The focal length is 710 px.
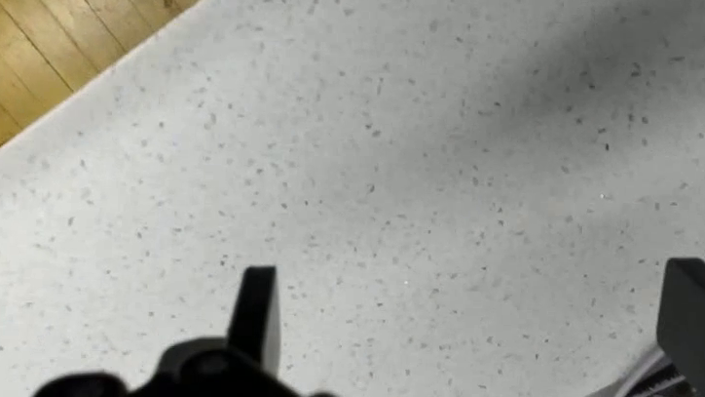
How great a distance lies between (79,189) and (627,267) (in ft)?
0.761

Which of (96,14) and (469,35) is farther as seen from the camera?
(96,14)

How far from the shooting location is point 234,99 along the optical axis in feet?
0.903

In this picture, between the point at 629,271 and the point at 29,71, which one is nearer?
the point at 629,271

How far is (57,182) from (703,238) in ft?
0.877

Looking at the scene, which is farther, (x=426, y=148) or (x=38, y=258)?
(x=38, y=258)

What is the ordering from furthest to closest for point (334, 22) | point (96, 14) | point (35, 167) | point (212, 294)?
point (96, 14) > point (212, 294) > point (35, 167) > point (334, 22)

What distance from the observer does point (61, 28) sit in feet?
3.732

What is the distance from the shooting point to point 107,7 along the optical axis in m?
1.124

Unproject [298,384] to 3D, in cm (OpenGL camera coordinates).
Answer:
(-2.5, -8.7, -33.0)

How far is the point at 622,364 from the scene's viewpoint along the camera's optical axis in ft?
1.059

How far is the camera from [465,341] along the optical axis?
1.047 feet

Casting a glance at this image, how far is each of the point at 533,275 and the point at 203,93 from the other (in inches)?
6.18

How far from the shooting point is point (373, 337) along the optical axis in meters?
0.319

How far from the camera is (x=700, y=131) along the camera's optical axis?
27.9 cm

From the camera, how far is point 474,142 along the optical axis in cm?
28.2

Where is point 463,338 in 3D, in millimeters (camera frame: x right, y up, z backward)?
(50, -63, -319)

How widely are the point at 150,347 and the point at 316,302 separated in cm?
8.1

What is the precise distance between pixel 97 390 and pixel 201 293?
20.8 cm

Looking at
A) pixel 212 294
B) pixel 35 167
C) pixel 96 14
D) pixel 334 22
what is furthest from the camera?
pixel 96 14

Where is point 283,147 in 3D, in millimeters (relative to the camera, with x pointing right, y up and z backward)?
(-28, 20, -283)

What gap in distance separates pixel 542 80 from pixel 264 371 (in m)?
0.196

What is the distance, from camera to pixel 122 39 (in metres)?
1.146
